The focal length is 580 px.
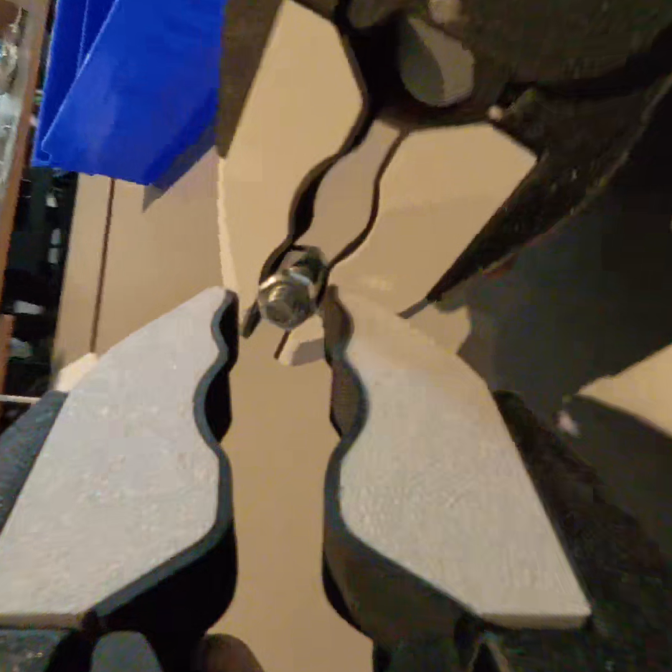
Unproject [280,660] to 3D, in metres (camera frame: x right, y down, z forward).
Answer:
(-0.027, 0.149, 0.262)

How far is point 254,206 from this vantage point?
15.0 centimetres

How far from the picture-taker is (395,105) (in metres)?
0.165

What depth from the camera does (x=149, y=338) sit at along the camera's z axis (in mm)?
106

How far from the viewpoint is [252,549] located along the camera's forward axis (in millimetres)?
296

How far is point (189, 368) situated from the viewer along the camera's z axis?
9.9 cm

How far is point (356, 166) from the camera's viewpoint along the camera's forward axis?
0.949ft

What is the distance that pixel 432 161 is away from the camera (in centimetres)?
13.3

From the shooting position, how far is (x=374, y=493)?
7.9cm

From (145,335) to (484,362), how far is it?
0.447 feet

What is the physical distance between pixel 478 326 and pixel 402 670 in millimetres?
167

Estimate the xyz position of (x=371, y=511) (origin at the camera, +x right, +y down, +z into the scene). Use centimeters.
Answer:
(0.4, 2.3, 7.6)
